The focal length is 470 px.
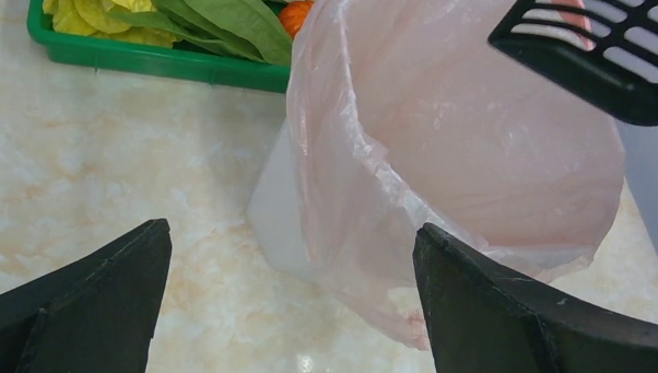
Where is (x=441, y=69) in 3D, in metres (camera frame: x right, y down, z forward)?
(0.090, -0.096, 0.393)

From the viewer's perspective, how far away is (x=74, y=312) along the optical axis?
0.271 feet

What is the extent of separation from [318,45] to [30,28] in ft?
1.04

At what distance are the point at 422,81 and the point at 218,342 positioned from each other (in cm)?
30.9

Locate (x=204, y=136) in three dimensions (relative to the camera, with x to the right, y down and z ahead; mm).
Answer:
(-141, -57, 521)

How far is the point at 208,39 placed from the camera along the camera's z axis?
1.506 ft

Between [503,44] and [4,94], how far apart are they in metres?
0.45

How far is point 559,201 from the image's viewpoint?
1.109 ft

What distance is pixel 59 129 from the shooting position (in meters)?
0.45

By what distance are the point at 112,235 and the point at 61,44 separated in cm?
19.2

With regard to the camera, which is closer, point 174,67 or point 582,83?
point 582,83

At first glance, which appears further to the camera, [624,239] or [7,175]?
[624,239]

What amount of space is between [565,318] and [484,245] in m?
0.19

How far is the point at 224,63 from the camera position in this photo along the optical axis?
1.612 feet

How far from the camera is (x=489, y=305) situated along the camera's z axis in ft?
0.32

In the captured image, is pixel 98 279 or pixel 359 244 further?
pixel 359 244

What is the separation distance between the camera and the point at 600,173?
335 millimetres

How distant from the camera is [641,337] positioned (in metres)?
0.07

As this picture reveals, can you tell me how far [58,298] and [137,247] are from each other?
35 mm

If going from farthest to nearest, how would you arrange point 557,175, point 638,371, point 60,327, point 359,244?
point 557,175 → point 359,244 → point 60,327 → point 638,371

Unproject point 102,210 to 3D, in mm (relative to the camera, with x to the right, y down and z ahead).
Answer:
(-224, 24, 447)

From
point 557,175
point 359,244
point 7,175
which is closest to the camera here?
point 359,244

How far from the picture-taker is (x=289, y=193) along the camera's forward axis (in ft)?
1.29
